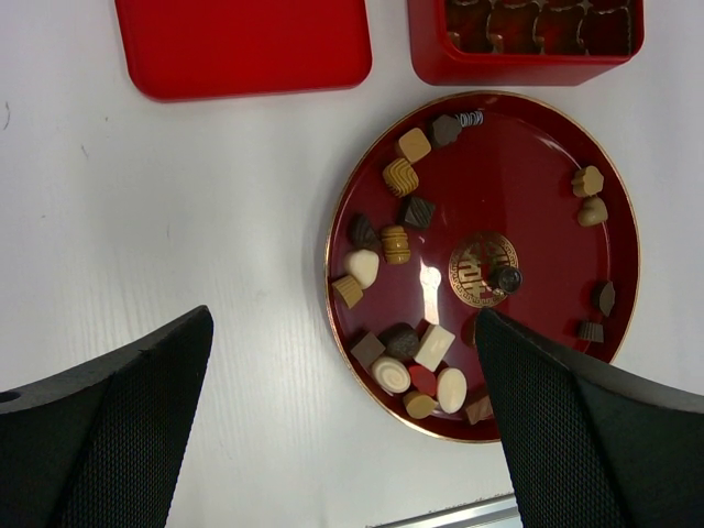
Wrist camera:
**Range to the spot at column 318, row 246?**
0.357 metres

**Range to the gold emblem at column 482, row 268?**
0.388 metres

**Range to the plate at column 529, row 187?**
0.396 metres

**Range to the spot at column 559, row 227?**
0.406 metres

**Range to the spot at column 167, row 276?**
0.331 metres

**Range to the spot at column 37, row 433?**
0.066 metres

